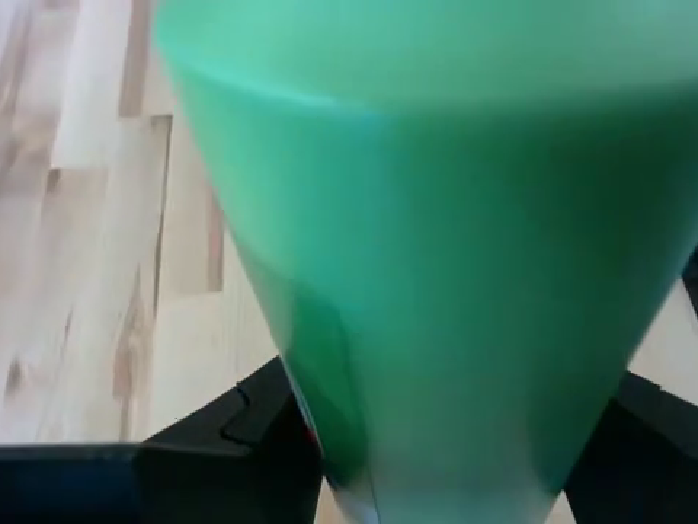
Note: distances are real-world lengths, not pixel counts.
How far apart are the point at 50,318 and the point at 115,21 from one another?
0.27 meters

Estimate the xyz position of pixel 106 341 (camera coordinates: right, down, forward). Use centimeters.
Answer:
(-15.4, 5.1, 31.5)

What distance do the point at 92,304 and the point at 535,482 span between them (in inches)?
12.71

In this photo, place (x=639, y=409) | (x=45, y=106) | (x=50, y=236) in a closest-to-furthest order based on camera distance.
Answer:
1. (x=639, y=409)
2. (x=50, y=236)
3. (x=45, y=106)

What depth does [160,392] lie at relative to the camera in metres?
0.30

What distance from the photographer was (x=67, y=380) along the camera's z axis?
0.31m

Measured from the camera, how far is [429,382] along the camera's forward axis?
52 millimetres

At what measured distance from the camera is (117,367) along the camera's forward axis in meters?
0.31

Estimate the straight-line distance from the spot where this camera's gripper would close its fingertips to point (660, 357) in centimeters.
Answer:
26.4

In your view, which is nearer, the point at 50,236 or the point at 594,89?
the point at 594,89

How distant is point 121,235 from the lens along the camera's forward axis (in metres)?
0.35

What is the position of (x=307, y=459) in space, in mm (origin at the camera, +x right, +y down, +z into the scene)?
(-7, 34, 81)

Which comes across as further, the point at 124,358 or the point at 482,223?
the point at 124,358

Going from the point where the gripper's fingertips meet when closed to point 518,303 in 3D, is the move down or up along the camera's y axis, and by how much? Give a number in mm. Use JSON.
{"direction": "up", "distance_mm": 16}

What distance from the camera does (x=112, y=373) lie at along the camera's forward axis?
30.7cm

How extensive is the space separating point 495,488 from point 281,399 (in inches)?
1.37

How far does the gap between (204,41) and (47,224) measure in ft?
1.20

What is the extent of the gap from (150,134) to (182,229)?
0.09m

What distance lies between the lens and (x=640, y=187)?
37 mm

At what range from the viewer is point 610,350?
0.169 feet

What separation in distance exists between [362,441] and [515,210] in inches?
1.63

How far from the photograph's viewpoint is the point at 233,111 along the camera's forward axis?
0.04 m

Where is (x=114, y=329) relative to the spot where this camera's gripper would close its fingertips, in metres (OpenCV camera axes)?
(-0.171, 0.024, 0.210)

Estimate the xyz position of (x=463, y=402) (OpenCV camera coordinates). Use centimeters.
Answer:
(1.3, 1.6, 5.3)

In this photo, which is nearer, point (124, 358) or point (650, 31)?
point (650, 31)

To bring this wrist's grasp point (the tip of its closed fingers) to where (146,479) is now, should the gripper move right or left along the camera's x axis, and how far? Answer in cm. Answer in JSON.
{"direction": "left", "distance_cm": 3.6}

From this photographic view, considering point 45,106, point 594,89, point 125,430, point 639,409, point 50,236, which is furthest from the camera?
point 45,106
